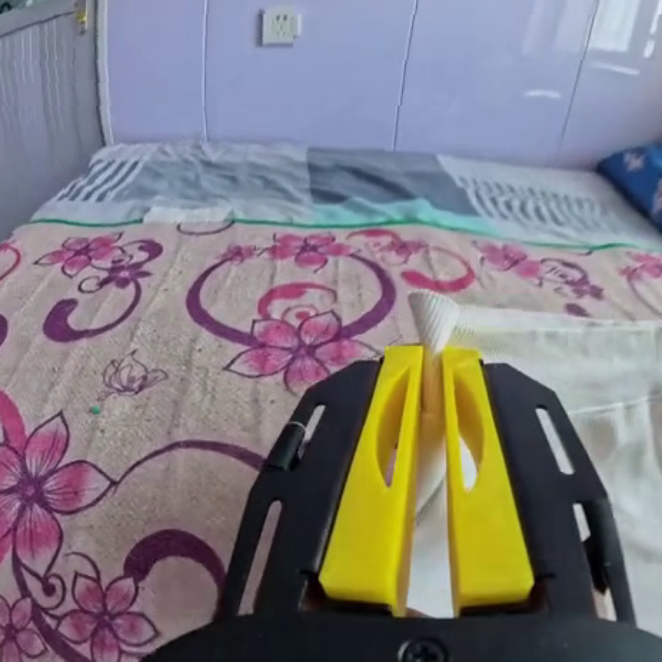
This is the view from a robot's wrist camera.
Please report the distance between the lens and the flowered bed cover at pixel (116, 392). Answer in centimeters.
38.0 centimeters
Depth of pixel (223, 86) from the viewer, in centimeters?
106.9 centimeters
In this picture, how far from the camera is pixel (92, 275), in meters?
0.543 meters
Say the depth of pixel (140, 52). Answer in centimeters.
98.8 centimeters
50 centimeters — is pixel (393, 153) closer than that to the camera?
nope
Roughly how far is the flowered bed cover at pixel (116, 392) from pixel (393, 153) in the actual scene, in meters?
0.940 meters
